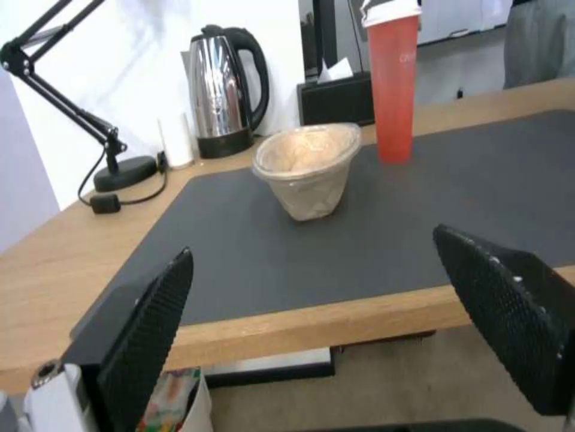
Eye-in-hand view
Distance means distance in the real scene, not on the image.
Please determine how far apart pixel (103, 394) and pixel (376, 405) are.
49.4 in
Pixel (97, 297) and pixel (343, 401): distance?
42.0 in
In three-dimensional space, how far apart are pixel (345, 400) and pixel (466, 413)?
17.1 in
Is pixel (97, 297) nearer the camera than pixel (466, 413) is?
Yes
